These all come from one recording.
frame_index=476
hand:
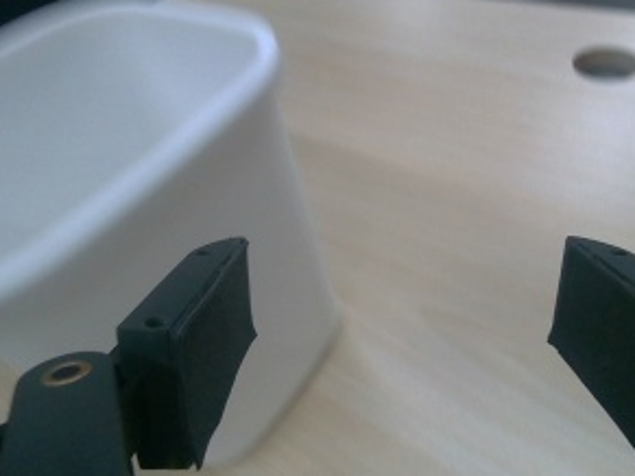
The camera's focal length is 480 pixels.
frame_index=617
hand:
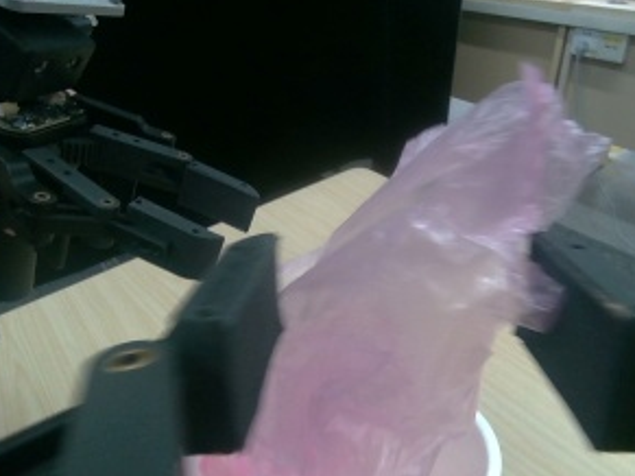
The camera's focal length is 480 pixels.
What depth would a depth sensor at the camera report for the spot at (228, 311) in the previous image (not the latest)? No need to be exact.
9 cm.
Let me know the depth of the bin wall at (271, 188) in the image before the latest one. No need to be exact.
17 cm.
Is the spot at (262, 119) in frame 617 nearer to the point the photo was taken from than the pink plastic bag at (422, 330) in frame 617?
Nope.
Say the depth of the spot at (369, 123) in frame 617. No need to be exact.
126 cm.
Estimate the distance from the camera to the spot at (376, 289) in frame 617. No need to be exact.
9 cm.
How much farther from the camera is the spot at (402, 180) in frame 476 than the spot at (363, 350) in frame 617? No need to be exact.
22 cm.
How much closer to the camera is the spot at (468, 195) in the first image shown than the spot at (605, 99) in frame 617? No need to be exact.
114 cm.
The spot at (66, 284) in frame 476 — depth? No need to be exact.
13 cm.
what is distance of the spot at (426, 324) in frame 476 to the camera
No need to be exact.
25 cm.
